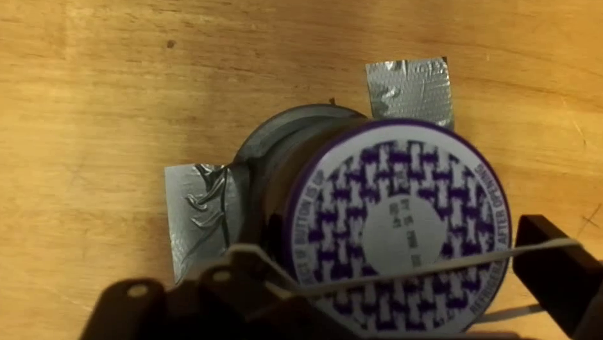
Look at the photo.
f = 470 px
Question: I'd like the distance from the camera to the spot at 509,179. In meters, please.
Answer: Estimated at 0.275 m.

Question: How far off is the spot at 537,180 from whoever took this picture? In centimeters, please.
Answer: 27.8 cm, roughly.

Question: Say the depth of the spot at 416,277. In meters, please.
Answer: Roughly 0.127 m from the viewpoint.

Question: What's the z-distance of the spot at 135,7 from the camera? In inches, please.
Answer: The spot at 135,7 sits about 9.7 in away.

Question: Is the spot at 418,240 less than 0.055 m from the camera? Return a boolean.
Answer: false

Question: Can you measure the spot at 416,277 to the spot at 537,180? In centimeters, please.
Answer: Just about 18.8 cm.

